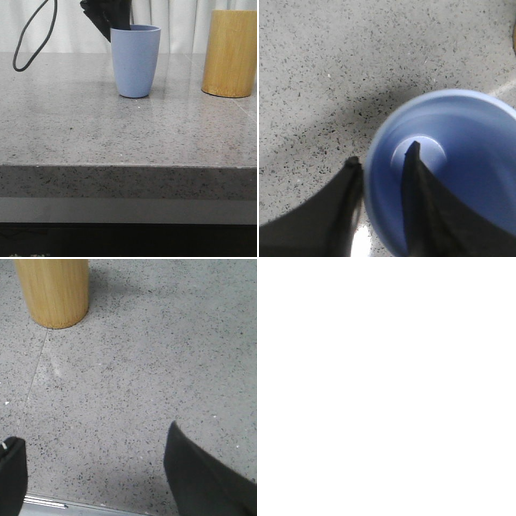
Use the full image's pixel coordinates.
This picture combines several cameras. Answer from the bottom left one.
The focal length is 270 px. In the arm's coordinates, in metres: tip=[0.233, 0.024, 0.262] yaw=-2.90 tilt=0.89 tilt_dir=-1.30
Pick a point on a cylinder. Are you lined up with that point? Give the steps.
Cylinder: at (54, 288)
Going straight down, the gripper lands at: (101, 499)
Offset right in the picture ≈ -0.042 m
Offset up in the picture ≈ 0.196 m
Picture right, in the arm's axes = (cos(yaw), sin(yaw)) = (cos(-2.90), sin(-2.90)) = (-0.971, -0.239)
Picture up, in the arm's axes = (-sin(yaw), cos(yaw)) = (0.239, -0.971)
Move = offset right * picture right + offset up * picture up = -0.042 * (-0.971, -0.239) + 0.196 * (0.239, -0.971) = (0.088, -0.180) m
Target = tip + move = (0.233, 0.024) + (0.088, -0.180) = (0.321, -0.156) m
Length of the move = sqrt(0.088^2 + (-0.180)^2) = 0.200 m
Lined up (within 0.02 m)? 0.200 >= 0.02, so no
